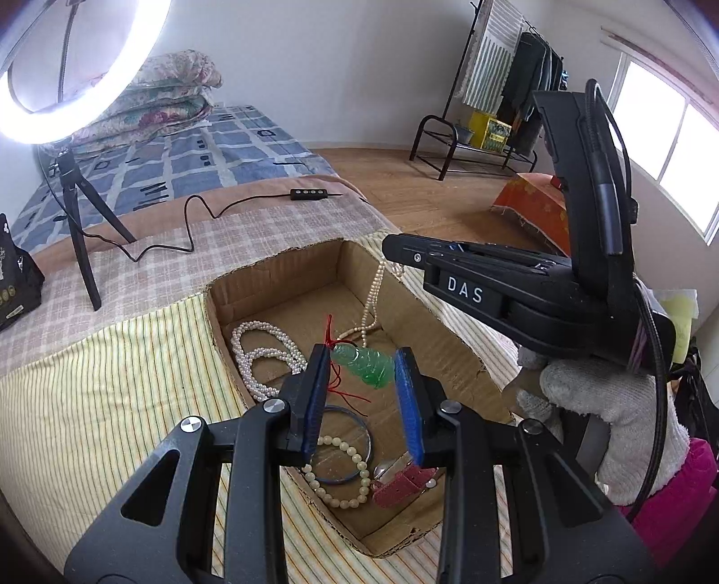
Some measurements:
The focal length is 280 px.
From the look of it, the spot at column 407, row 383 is 92 millimetres from the camera.
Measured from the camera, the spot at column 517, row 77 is 1352 millimetres away.
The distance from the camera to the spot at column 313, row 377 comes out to 95 millimetres.
